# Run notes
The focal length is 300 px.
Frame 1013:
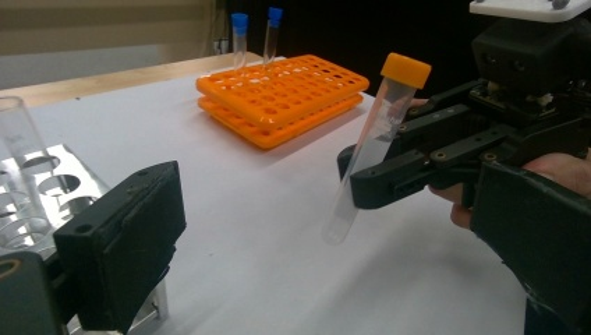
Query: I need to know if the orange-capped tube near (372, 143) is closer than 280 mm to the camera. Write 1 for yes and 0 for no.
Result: 1
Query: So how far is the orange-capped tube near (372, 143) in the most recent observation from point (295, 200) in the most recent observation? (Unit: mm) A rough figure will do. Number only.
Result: 156
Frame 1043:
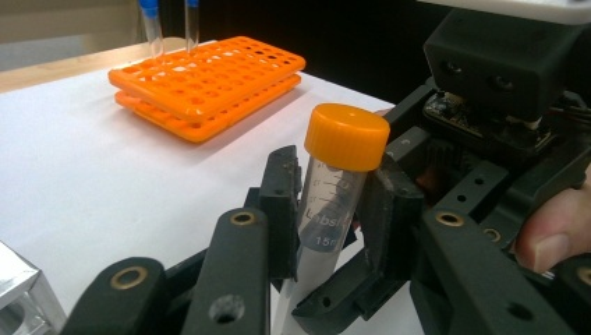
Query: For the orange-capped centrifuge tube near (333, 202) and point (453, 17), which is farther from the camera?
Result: point (453, 17)
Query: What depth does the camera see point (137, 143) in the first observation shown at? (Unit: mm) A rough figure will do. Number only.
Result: 321
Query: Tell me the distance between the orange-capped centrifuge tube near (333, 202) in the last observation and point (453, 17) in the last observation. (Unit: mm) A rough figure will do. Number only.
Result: 91
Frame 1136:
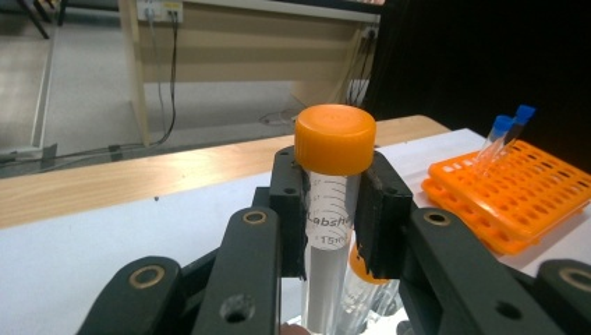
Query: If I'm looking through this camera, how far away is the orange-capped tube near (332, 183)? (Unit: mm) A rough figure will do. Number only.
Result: 90
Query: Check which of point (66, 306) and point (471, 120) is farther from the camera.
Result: point (471, 120)
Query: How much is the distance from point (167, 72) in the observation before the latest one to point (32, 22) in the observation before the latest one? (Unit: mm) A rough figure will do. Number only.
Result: 1468
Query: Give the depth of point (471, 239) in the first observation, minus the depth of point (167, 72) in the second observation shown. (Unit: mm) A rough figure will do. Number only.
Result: -47
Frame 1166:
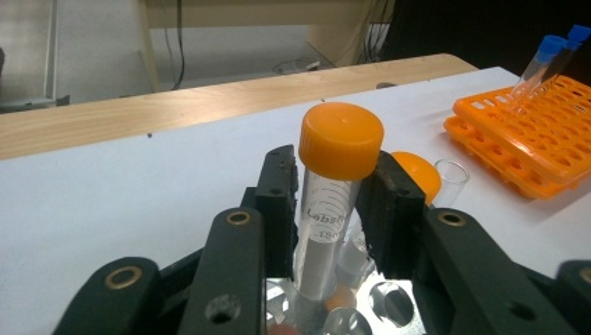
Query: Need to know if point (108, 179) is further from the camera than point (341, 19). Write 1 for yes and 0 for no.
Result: 0
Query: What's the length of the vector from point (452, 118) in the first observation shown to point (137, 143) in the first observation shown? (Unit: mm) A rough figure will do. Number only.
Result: 298
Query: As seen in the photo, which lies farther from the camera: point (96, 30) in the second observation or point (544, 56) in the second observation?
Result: point (96, 30) in the second observation
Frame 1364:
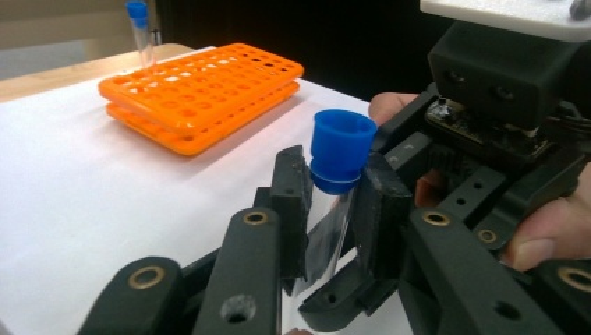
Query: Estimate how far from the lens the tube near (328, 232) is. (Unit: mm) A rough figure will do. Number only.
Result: 96
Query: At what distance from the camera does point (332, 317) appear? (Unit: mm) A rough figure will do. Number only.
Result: 100
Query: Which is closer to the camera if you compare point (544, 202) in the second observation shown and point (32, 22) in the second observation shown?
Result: point (544, 202) in the second observation shown
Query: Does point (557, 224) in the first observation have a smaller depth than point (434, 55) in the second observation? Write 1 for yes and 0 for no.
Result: 1
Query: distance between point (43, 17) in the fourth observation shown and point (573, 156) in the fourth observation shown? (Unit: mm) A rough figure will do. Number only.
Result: 2777
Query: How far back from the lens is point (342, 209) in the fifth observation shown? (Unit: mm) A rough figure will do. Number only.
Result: 94
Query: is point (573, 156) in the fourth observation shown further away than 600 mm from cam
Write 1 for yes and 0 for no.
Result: 0
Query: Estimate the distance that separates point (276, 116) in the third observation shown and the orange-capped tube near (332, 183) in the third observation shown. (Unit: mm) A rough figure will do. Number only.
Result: 2029
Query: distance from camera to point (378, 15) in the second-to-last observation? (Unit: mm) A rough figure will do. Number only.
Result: 1733
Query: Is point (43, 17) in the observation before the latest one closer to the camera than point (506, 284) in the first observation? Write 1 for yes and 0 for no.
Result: 0
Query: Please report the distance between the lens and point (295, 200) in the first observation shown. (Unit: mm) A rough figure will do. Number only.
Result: 295
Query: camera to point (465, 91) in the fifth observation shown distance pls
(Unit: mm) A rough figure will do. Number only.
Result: 131
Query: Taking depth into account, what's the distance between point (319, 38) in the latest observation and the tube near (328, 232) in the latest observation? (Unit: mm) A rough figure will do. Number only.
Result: 1087
